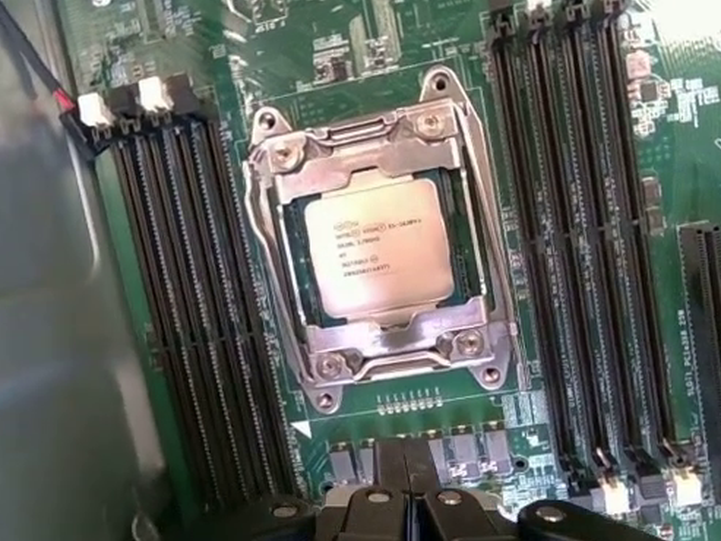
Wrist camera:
**Where along the depth axis is the point at (307,347), counting from the camera?**
0.189 m

**Where along the depth axis is the socket at pixel (378,269), counting from the camera?**
0.181 m

**Where along the depth axis is the point at (285,66), counting from the camera?**
0.186 m

**Where along the depth axis is the point at (421,392), counting from the camera?**
0.190 m

**Where along the depth axis is the point at (549,25), counting from the camera?**
0.164 m

**Where along the depth axis is the point at (306,315), counting from the camera?**
0.189 m

**Camera-to-point at (566,471) range?**
0.177 m

**What is the depth value of the point at (503,386)?**
0.187 m

